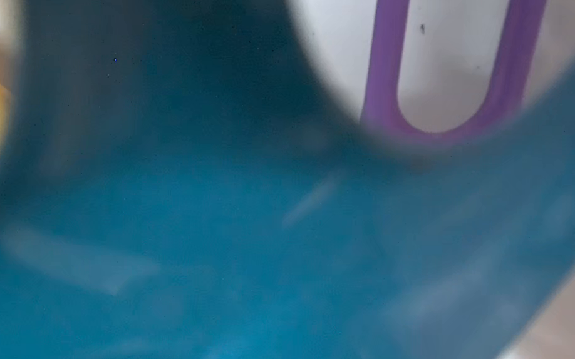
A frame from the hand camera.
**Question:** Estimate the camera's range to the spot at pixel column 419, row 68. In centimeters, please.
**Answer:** 16.8 centimeters from the camera.

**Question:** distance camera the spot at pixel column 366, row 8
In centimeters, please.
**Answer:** It's 16.8 centimeters away.

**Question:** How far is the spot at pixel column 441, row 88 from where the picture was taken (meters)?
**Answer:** Close to 0.168 meters.

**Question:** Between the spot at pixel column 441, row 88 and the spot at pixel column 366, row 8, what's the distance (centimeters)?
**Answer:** Looks like 3.8 centimeters.

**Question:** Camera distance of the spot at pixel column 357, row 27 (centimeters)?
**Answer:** Depth: 16.8 centimeters.

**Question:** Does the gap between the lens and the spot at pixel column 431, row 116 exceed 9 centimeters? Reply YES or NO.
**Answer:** YES

